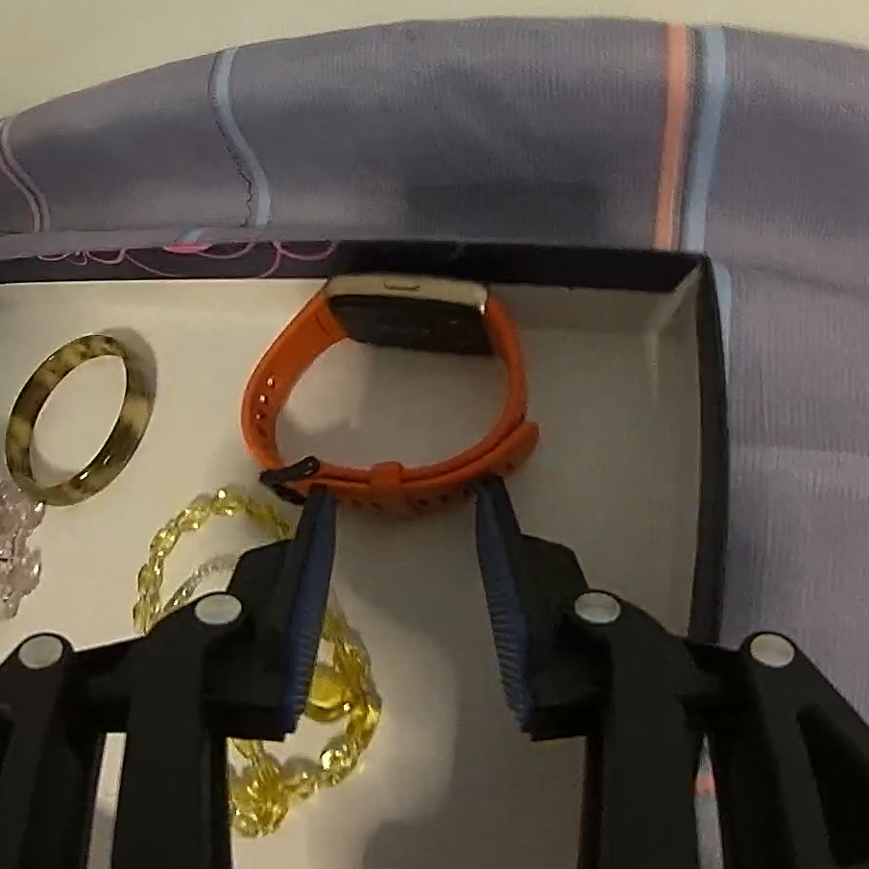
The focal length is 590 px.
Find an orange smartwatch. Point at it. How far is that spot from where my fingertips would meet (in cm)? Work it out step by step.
Where the fingertips would meet: at (405, 517), depth ≈ 12.9 cm
Orange smartwatch: at (404, 312), depth ≈ 14.4 cm
Forward = object depth - fingertip depth = 14.4 - 12.9 = 1.5 cm
Right of the fingertips ≈ 0.0 cm
Down from the fingertips ≈ -4.7 cm
Straight-line distance = sqrt(forward^2 + right^2 + down^2) = sqrt(1.5^2 + 0.0^2 + (-4.7)^2) = 4.9 cm
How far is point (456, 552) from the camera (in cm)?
12.9
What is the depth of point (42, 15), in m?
0.208
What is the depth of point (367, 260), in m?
0.148
